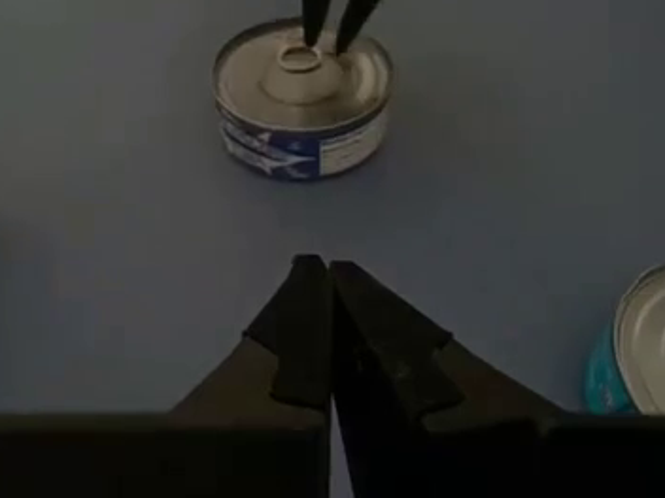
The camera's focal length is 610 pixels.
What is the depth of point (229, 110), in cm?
27.4
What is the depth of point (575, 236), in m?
0.257
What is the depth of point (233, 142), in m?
0.287
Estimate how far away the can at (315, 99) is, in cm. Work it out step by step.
Actual size ~ 7.7 cm
Edges: (216, 99), (388, 99)
Size in the image = 388 - 216 = 172 px
Distance = focal length * actual size / size in the image = 610 * 7.7 / 172 = 27.3 cm
